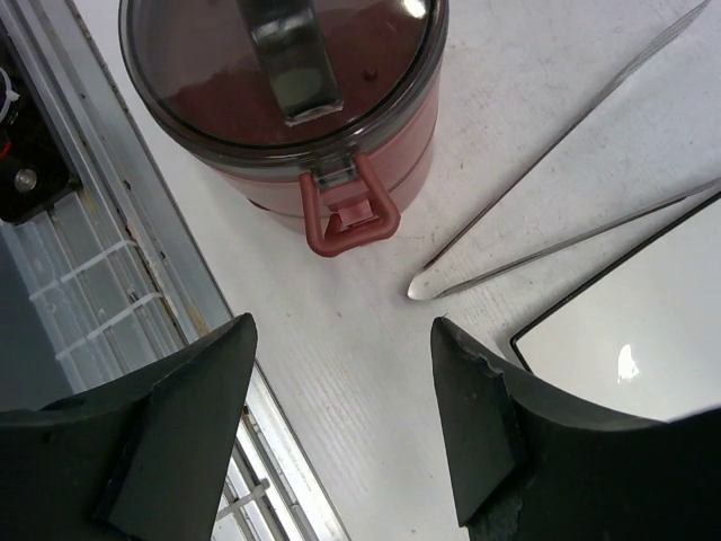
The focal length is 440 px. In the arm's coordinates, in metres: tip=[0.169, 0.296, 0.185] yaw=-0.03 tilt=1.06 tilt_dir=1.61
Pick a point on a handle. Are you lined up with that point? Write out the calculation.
Handle: at (329, 245)
Spot straight below the gripper: (380, 339)
Gap right in the image ~ -0.009 m
Gap up in the image ~ 0.034 m
Image right, in the arm's axes = (cos(yaw), sin(yaw)) = (cos(-0.03), sin(-0.03)) = (1.000, -0.030)
Image up, in the arm's axes = (-sin(yaw), cos(yaw)) = (0.030, 1.000)
Move = gap right * image right + gap up * image up = -0.009 * (1.000, -0.030) + 0.034 * (0.030, 1.000) = (-0.008, 0.034) m
New position = tip + move = (0.169, 0.296) + (-0.008, 0.034) = (0.161, 0.330) m
Length of the move = sqrt((-0.008)**2 + 0.034**2) = 0.035 m
Lined up (within 0.02 m)? 0.035 >= 0.02, so no
